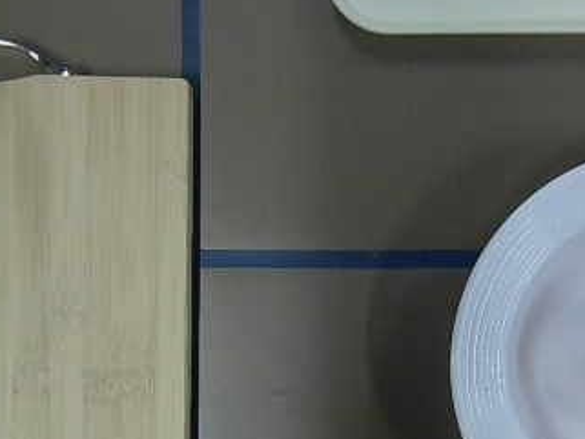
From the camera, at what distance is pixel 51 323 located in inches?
18.16

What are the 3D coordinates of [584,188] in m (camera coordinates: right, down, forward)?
(0.151, -0.016, 0.434)

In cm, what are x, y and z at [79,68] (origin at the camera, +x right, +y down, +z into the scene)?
(-11.5, -8.1, 47.8)

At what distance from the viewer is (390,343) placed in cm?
46.5

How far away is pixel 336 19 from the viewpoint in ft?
1.553

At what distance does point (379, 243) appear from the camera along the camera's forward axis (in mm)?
468

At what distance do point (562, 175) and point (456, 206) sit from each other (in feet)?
0.200

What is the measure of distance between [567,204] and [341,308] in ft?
0.435

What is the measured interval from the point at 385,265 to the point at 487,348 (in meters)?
0.074

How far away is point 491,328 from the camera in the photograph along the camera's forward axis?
1.430ft

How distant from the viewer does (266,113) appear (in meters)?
0.473

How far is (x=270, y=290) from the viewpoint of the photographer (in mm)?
468

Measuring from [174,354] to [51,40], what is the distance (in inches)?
7.19

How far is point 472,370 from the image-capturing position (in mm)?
432

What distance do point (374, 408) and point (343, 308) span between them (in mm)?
59

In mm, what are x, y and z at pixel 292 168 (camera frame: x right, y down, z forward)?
(0, -28, 471)

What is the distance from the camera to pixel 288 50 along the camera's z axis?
474mm

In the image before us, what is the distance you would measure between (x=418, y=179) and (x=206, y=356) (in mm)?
153
